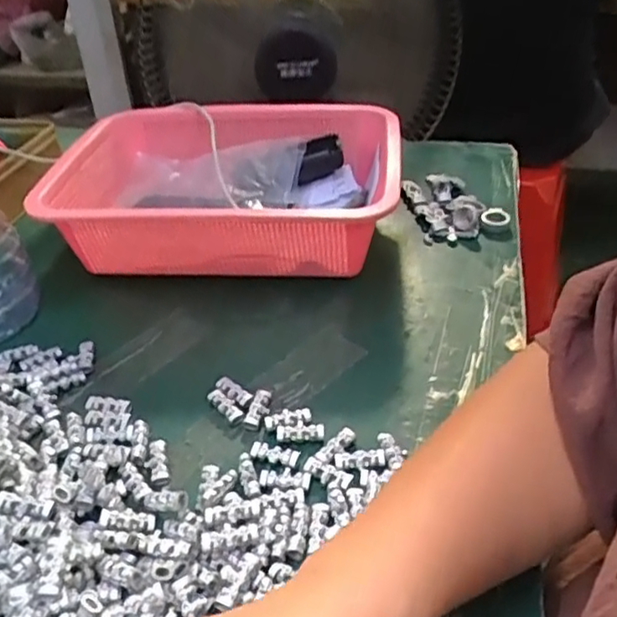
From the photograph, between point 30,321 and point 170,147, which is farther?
point 170,147

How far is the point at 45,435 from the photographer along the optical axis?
0.409 metres

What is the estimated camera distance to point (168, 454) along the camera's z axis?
0.394 metres

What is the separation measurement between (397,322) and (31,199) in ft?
0.992

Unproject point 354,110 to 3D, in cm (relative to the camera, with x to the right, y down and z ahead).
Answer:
(4.4, -19.3, 61.7)

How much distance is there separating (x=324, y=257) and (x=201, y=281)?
113mm

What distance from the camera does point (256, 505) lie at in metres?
0.355

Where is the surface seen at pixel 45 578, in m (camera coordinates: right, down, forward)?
(-0.125, 0.129, 0.302)

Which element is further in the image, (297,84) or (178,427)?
(297,84)

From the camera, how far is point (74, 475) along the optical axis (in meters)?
0.380

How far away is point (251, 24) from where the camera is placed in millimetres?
678

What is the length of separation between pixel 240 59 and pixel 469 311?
388 millimetres

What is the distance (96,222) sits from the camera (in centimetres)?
50.1

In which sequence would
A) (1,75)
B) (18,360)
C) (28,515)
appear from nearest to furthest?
1. (28,515)
2. (18,360)
3. (1,75)

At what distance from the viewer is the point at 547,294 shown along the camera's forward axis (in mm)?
1462

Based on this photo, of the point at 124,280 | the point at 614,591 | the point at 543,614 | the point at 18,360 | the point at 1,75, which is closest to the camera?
the point at 614,591

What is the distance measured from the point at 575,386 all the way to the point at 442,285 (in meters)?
0.240

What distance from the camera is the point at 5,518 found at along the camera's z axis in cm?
33.8

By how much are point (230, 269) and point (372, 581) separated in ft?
1.106

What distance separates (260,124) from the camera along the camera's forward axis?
0.639m

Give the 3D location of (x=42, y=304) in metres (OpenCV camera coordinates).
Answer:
(-0.219, -0.003, 0.523)

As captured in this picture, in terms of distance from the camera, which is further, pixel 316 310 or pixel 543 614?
pixel 316 310

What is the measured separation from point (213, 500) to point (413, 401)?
14.9 cm
